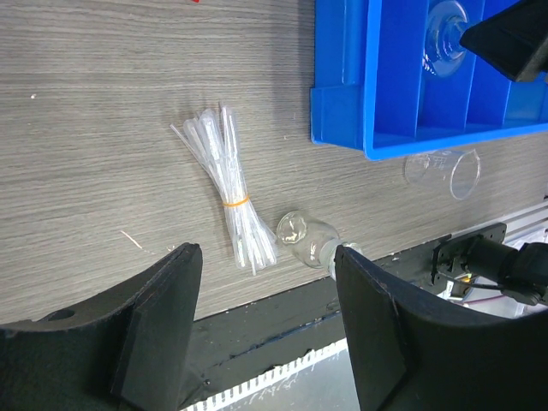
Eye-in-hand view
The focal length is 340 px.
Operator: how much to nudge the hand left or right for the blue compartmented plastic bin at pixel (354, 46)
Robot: 6.8 cm right.
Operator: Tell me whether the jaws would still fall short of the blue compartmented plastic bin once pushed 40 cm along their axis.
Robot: No.
